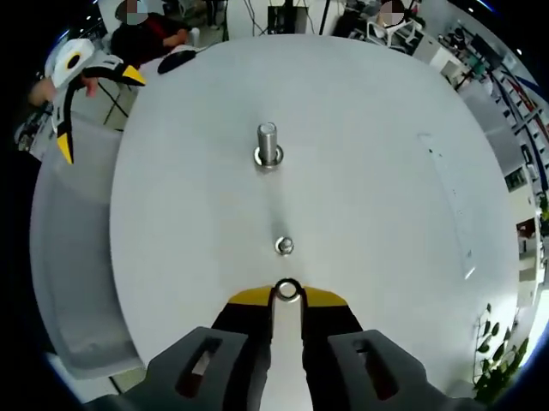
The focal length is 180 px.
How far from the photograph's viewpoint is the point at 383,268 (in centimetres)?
19.6

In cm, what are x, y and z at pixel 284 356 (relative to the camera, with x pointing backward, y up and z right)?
(-16.5, -17.6, 0.4)

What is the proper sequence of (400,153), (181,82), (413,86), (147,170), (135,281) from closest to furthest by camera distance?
(135,281) → (147,170) → (400,153) → (181,82) → (413,86)

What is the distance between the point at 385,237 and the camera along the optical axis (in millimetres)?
207

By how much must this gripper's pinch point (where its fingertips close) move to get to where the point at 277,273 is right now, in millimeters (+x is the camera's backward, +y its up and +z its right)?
(-67, -9, -8)

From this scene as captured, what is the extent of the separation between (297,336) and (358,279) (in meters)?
0.098

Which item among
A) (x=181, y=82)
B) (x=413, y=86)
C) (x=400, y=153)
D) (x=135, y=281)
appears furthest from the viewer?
(x=413, y=86)

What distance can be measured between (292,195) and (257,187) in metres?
0.044

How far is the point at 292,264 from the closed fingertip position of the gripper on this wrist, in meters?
0.071

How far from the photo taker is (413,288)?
18.9 cm

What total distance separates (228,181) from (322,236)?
13.2 cm

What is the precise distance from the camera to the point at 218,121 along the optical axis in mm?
245

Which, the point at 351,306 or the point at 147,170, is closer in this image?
the point at 351,306

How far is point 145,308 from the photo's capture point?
16.9 cm

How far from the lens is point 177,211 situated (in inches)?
8.14

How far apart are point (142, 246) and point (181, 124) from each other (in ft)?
0.651

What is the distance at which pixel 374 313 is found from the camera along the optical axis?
0.181 metres

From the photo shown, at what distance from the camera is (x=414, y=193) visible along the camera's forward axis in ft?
0.740

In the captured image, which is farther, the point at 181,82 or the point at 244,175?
the point at 181,82

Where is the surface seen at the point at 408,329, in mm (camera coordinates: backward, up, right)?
(-172, -175, 186)

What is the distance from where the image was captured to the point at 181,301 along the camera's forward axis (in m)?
0.178

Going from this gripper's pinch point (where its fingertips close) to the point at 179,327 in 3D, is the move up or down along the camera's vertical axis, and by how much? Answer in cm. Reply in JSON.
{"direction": "down", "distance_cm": 8.7}

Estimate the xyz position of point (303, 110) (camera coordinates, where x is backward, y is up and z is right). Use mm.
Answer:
(-255, 155, 35)

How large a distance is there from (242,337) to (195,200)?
0.635ft

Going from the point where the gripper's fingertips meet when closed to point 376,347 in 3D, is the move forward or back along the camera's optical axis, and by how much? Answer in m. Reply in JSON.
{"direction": "back", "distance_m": 0.083}

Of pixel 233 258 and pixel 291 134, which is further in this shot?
pixel 291 134

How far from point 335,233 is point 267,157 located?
118 mm
